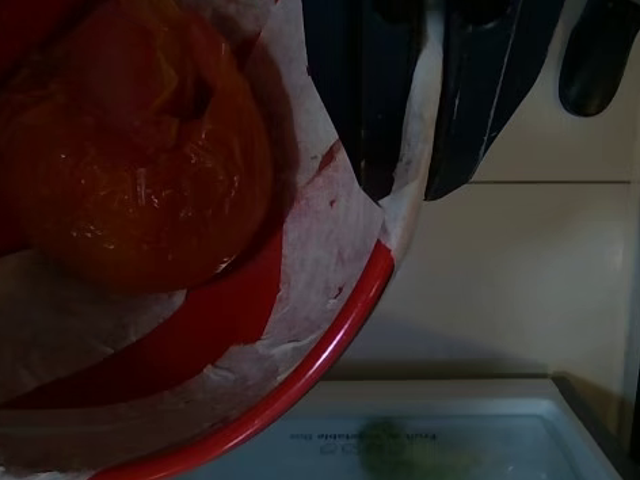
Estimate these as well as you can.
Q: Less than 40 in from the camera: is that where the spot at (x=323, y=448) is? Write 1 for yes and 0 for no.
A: 1
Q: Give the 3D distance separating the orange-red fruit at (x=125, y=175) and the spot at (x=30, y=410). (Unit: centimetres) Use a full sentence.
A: The orange-red fruit at (x=125, y=175) and the spot at (x=30, y=410) sit about 7.9 cm from each other.
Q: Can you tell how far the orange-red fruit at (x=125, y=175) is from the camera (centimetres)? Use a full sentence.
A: In camera coordinates, the orange-red fruit at (x=125, y=175) has a depth of 17.9 cm.
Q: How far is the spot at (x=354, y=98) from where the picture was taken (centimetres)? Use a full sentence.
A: Looking through the camera, the spot at (x=354, y=98) is about 7.4 cm away.
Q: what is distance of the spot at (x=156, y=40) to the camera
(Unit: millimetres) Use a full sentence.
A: From the lens, the spot at (x=156, y=40) is about 192 mm away.
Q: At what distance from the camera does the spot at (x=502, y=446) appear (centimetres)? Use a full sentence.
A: The distance from the camera to the spot at (x=502, y=446) is 57.1 cm.
